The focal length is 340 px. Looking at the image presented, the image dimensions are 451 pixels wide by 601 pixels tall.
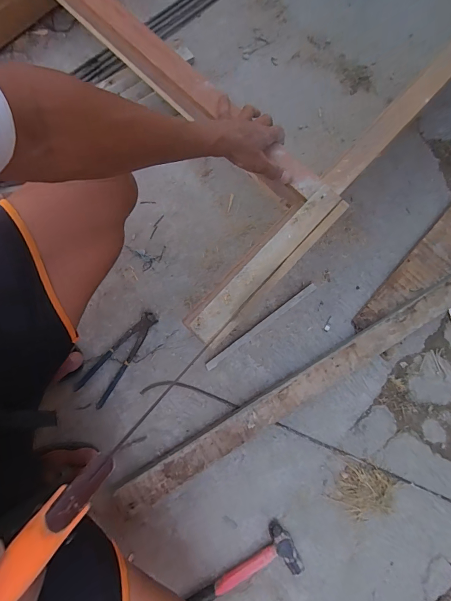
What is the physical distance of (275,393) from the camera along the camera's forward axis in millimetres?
679

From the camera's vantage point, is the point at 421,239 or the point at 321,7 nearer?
the point at 421,239

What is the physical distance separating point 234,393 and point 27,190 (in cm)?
51.5

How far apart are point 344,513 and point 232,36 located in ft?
3.754

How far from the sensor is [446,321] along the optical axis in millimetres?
748

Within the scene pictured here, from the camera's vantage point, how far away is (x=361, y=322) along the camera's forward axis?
731mm

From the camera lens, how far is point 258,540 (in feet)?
2.160

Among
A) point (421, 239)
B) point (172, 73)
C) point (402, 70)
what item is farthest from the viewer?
point (402, 70)

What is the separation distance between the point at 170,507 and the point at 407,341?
0.602 metres

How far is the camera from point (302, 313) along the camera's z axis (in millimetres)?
748

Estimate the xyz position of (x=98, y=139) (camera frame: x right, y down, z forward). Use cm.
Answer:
(-11.7, -14.9, 31.2)

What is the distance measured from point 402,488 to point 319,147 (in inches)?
30.60

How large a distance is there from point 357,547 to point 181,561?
343mm

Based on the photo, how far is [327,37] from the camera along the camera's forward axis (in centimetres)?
87.5

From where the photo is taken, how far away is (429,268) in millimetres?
749

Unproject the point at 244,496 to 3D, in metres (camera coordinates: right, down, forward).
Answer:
(0.039, 0.397, 0.684)

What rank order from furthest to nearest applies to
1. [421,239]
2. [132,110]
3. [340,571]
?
1. [421,239]
2. [340,571]
3. [132,110]

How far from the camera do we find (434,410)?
2.354 ft

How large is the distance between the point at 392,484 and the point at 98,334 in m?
0.675

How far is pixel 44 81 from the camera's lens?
265 millimetres

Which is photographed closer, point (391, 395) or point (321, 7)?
point (391, 395)

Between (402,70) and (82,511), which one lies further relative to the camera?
(402,70)

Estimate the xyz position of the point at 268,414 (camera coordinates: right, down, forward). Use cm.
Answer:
(8.6, 22.7, 67.2)
